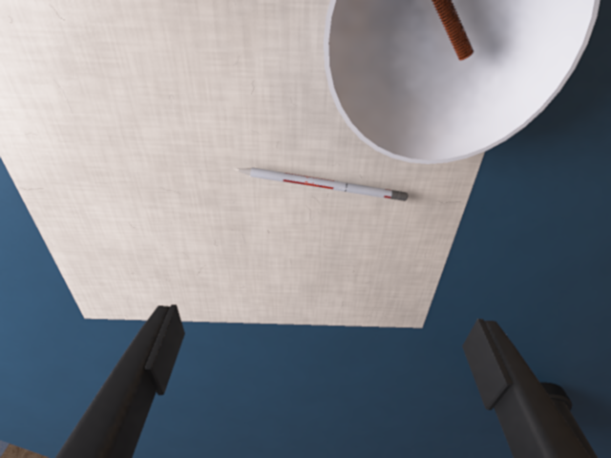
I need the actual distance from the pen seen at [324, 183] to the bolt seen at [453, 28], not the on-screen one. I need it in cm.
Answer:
Roughly 13.8 cm.
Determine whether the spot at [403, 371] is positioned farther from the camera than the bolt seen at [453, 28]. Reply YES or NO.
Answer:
YES.
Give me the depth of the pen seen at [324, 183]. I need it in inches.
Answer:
Roughly 11.4 in.
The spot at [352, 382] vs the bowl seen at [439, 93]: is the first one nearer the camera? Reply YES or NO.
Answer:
NO.
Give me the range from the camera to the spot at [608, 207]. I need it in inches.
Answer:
Roughly 12.2 in.
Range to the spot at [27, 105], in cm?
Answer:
Roughly 26.2 cm.
